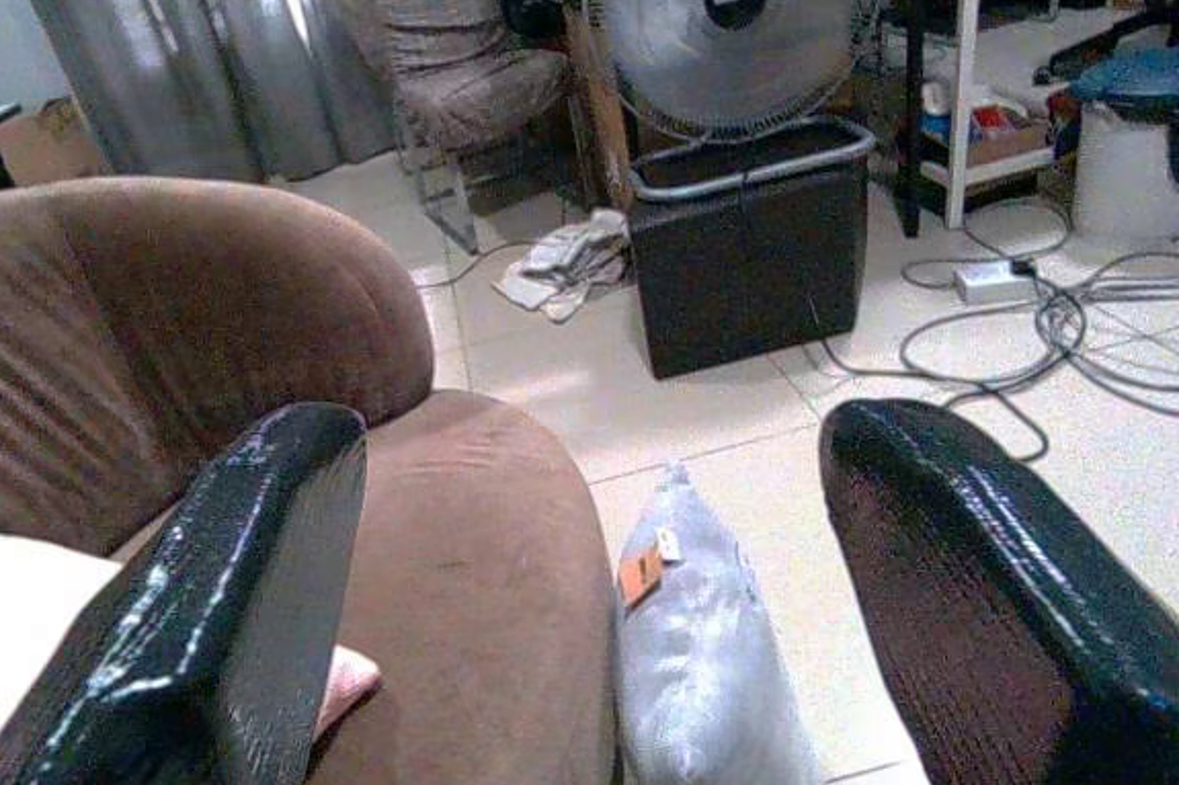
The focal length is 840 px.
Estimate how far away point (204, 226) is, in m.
0.838
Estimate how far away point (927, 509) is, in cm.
7.6
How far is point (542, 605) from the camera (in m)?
0.632
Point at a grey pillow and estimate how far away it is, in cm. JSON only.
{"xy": [714, 689], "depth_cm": 55.0}
